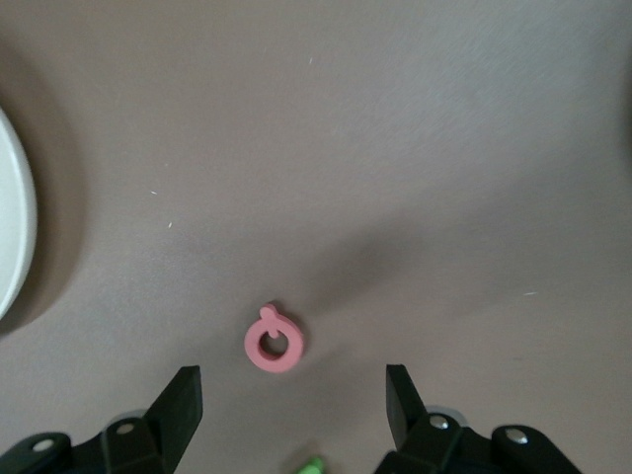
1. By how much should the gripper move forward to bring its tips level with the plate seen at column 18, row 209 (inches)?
2.0
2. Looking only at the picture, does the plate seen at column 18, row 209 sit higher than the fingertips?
Yes.
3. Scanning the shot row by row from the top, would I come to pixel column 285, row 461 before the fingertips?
No.
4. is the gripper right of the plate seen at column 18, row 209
Yes.
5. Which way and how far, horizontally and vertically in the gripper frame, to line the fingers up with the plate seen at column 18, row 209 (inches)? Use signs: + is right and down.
[-5.9, -2.8]
